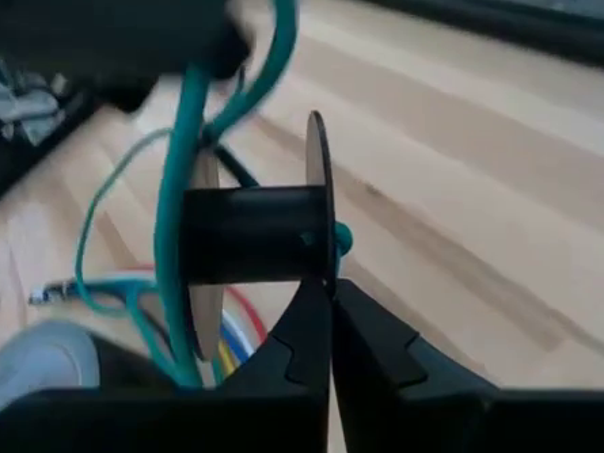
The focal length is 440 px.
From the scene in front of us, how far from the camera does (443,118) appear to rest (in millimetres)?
298

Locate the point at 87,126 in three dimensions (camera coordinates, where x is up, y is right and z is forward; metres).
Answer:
(0.116, -0.250, 0.499)

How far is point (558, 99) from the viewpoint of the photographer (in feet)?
0.89

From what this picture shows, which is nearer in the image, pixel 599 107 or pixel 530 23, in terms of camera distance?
pixel 599 107

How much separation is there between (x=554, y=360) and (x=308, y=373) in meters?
0.18

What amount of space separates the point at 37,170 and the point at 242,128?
27.9 cm

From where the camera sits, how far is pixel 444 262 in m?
0.24

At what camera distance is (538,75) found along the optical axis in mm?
285

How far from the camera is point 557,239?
22.8cm

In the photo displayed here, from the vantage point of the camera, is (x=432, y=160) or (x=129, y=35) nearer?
(x=129, y=35)

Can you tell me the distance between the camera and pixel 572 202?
0.23m

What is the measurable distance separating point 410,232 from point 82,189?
33.6cm

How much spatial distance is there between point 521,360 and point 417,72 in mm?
218

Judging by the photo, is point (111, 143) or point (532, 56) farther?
point (111, 143)

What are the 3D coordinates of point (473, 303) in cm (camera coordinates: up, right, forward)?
(-3.9, 8.8, 22.8)

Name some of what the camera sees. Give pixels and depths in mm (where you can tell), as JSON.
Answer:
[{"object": "spool", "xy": [258, 238], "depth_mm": 111}, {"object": "cord", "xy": [182, 187]}]

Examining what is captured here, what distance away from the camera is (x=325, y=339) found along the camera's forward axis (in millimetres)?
72

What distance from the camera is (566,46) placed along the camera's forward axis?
10.93 inches
